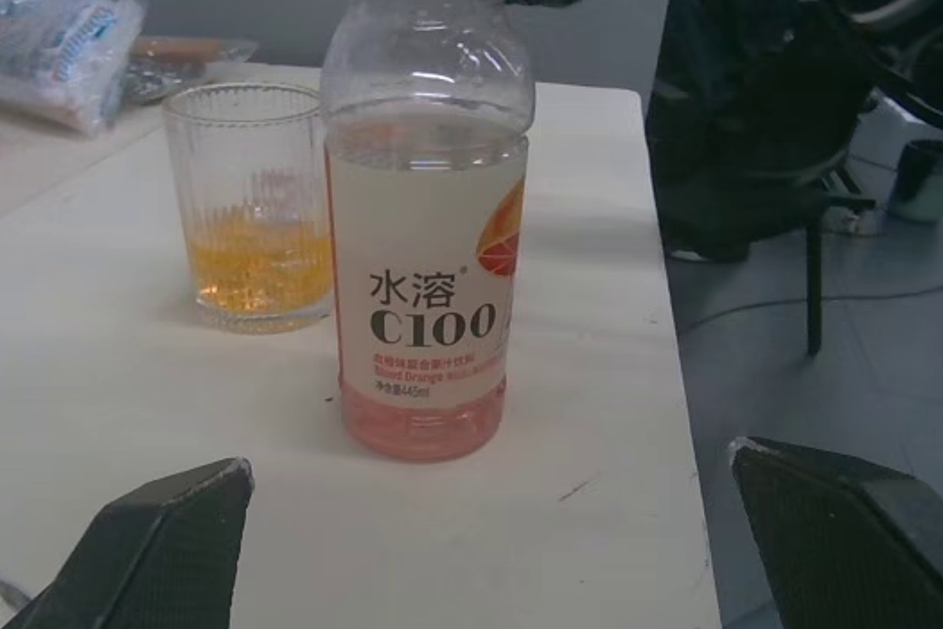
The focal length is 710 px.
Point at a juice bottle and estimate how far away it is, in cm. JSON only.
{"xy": [430, 85], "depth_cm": 18.6}
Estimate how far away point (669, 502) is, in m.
0.24
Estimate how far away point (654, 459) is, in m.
0.26
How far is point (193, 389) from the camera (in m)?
0.29
